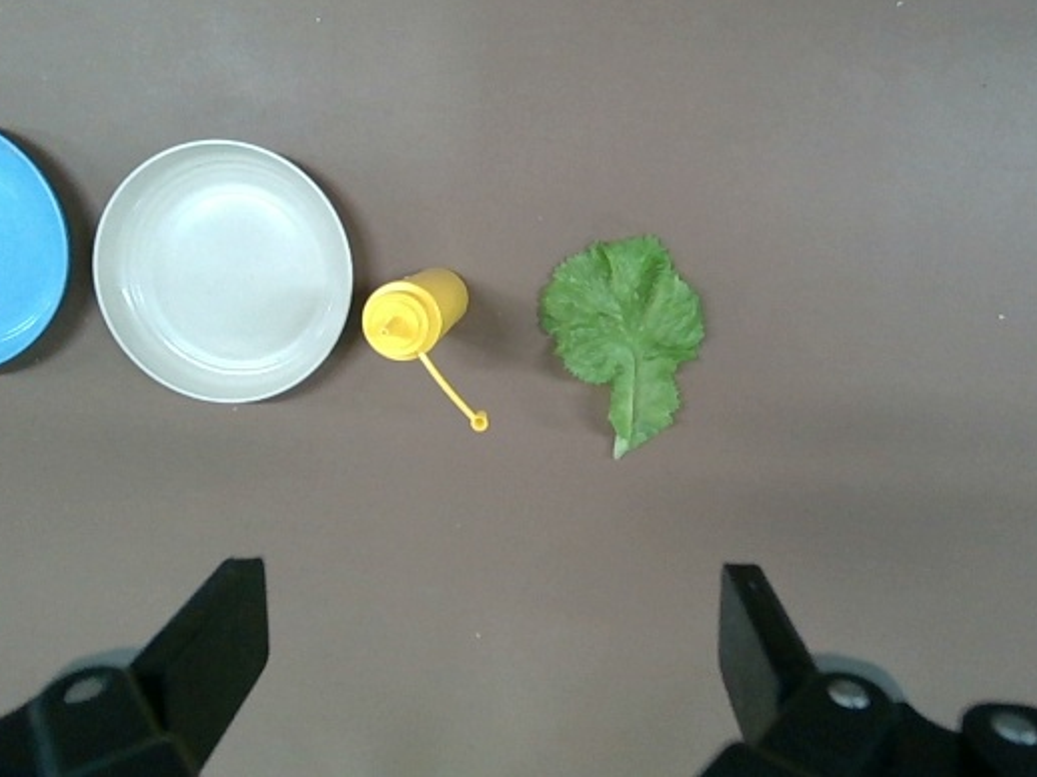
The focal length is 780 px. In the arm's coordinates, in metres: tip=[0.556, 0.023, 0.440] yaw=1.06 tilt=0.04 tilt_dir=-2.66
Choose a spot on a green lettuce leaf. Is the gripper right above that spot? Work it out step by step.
Green lettuce leaf: pixel (619, 315)
Spot straight below the gripper: (550, 324)
Offset right in the image ≈ 0.053 m
Offset up in the image ≈ 0.007 m
Image right, in the arm's axes = (cos(yaw), sin(yaw)) = (cos(1.06), sin(1.06)) = (0.489, 0.872)
Image up, in the arm's axes = (-sin(yaw), cos(yaw)) = (-0.872, 0.489)
Move = offset right × image right + offset up × image up = 0.053 × (0.489, 0.872) + 0.007 × (-0.872, 0.489) = (0.020, 0.050) m
Goal = tip + move = (0.556, 0.023) + (0.020, 0.050) = (0.576, 0.073) m
Length of the move = √(0.020² + 0.050²) = 0.054 m
Lined up (within 0.02 m)? 0.054 ≥ 0.02, so no
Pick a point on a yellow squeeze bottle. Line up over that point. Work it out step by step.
Yellow squeeze bottle: pixel (411, 311)
Spot straight below the gripper: (550, 324)
Offset right in the image ≈ -0.076 m
Offset up in the image ≈ 0.026 m
Image right, in the arm's axes = (cos(yaw), sin(yaw)) = (cos(1.06), sin(1.06)) = (0.489, 0.872)
Image up, in the arm's axes = (-sin(yaw), cos(yaw)) = (-0.872, 0.489)
Move = offset right × image right + offset up × image up = -0.076 × (0.489, 0.872) + 0.026 × (-0.872, 0.489) = (-0.060, -0.054) m
Goal = tip + move = (0.556, 0.023) + (-0.060, -0.054) = (0.496, -0.031) m
Length of the move = √((-0.060)² + (-0.054)²) = 0.081 m
Already lined up (within 0.02 m)? 0.081 ≥ 0.02, so no
